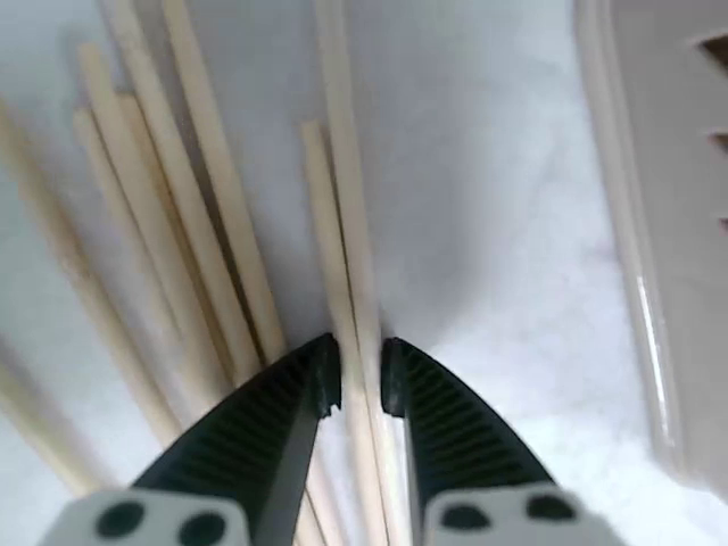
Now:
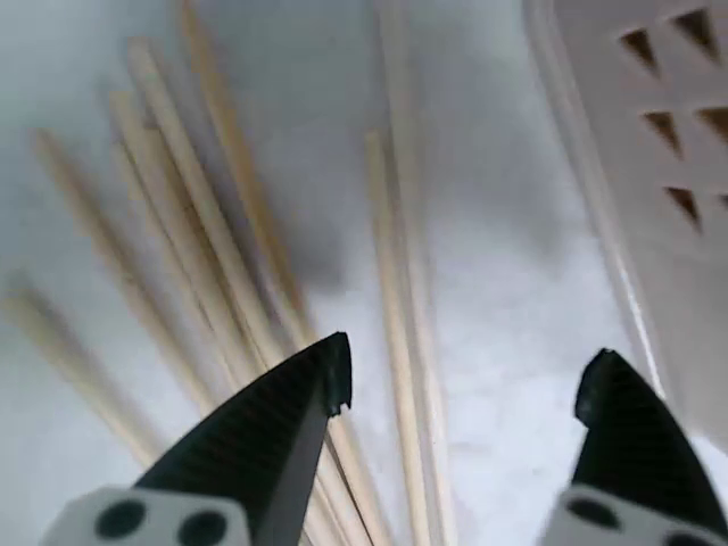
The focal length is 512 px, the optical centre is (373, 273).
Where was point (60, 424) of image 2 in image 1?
out of view
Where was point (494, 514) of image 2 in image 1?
out of view
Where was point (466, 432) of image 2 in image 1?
hidden
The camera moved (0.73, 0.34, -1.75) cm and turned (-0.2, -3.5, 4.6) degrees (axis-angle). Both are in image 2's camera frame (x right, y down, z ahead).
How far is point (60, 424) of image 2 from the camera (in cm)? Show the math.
Match in image 1: out of view, so can't triangulate
Depth by eye ≈ 14.2 cm
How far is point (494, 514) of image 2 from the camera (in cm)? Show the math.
Match in image 1: out of view, so can't triangulate
Depth by eye ≈ 16.0 cm
